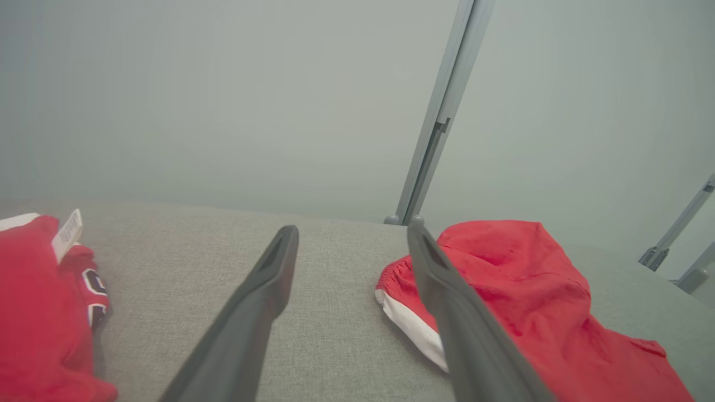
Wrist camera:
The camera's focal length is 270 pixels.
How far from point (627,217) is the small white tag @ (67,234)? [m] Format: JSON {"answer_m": 1.254}
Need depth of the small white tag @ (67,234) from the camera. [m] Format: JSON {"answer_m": 0.175}
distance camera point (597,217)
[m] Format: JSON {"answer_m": 0.827}
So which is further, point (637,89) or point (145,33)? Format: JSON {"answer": "point (637,89)"}
